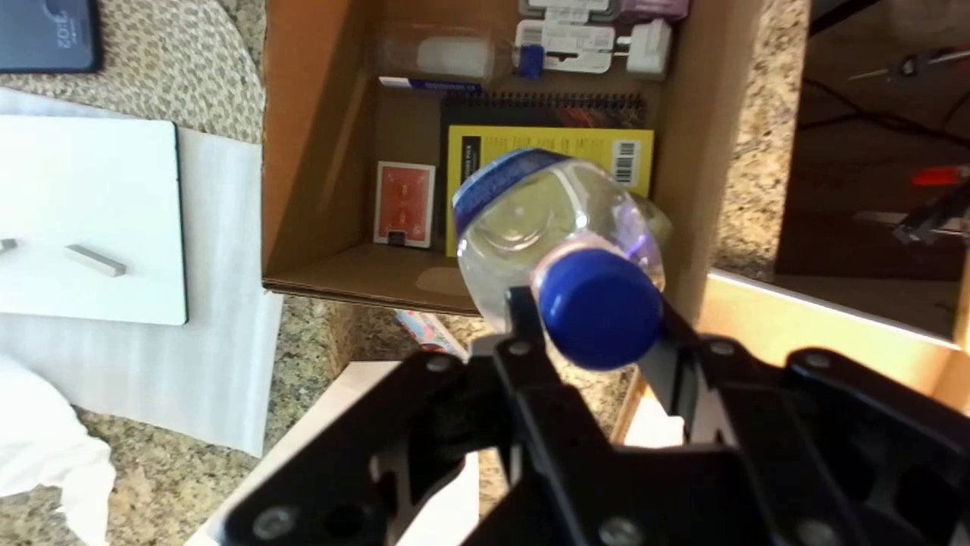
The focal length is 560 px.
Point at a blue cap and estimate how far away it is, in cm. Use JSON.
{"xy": [601, 303], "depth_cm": 15.0}
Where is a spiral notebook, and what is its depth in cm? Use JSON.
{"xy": [546, 113], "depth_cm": 59.4}
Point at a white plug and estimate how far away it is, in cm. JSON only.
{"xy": [648, 47], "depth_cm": 52.8}
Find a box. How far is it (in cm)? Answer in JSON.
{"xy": [311, 136], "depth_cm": 46.0}
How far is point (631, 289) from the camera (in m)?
0.149
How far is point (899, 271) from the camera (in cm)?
138.4
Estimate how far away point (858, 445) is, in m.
0.111
